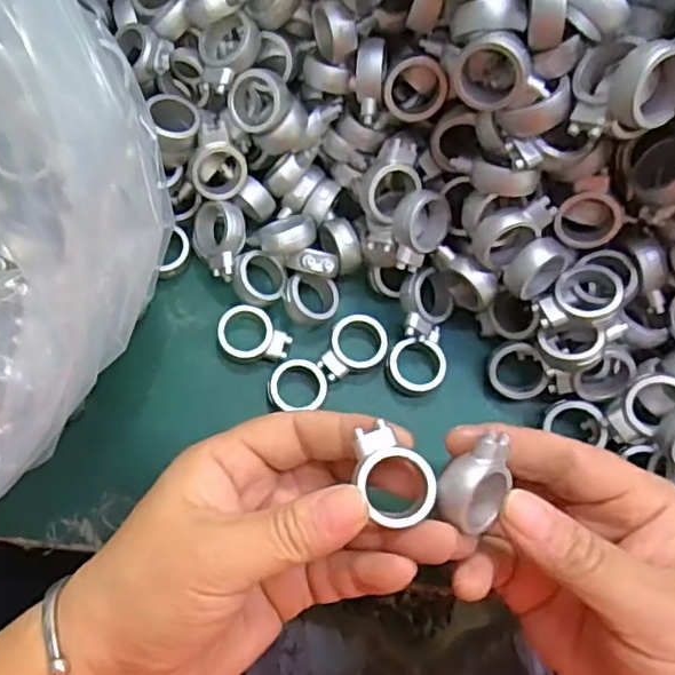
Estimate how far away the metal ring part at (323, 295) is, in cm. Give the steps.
Edge pixels: (283, 299), (339, 299)
Actual span ≈ 2.6 cm
Apparent span = 339 - 283 = 56 px
Focal length ≈ 660 px
Depth = focal length * actual span / apparent span = 660 * 2.6 / 56 = 30.6 cm
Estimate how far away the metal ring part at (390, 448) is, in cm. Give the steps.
Edge pixels: (384, 420), (384, 527)
Actual span ≈ 3.5 cm
Apparent span = 527 - 420 = 107 px
Depth = focal length * actual span / apparent span = 660 * 3.5 / 107 = 21.6 cm
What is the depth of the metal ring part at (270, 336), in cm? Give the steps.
Edge pixels: (216, 338), (292, 338)
Actual span ≈ 3.6 cm
Apparent span = 292 - 216 = 76 px
Depth = focal length * actual span / apparent span = 660 * 3.6 / 76 = 31.3 cm
